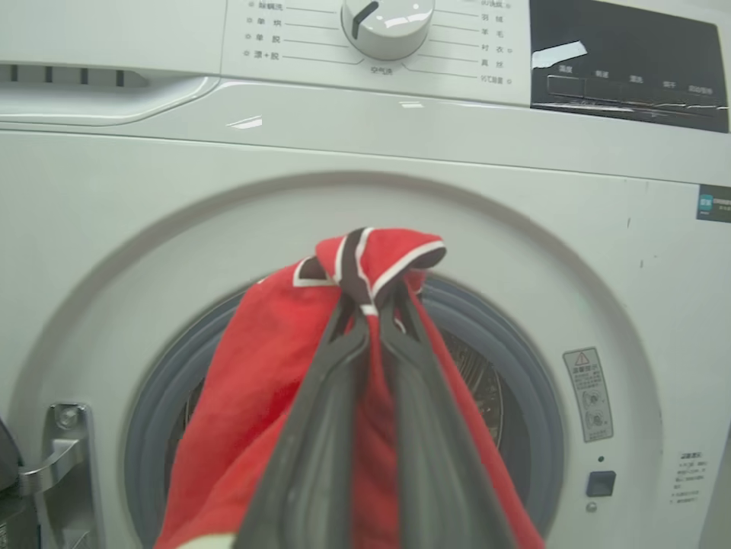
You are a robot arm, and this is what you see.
### quick check: pixel (295, 136) or pixel (94, 502) closer to cam? Tell me briefly.
Pixel (295, 136).

### distance camera pixel (174, 107)
Measure in cm. Tell me briefly.
The camera is 22.9 cm from pixel (174, 107).

### Checking: how far is pixel (627, 473) from pixel (620, 480) (cm)? Tell me briefly.
Around 0.9 cm, point to point.

### Give me the depth of pixel (46, 211). Measure in cm. Tell me briefly.
That's 23.2 cm.

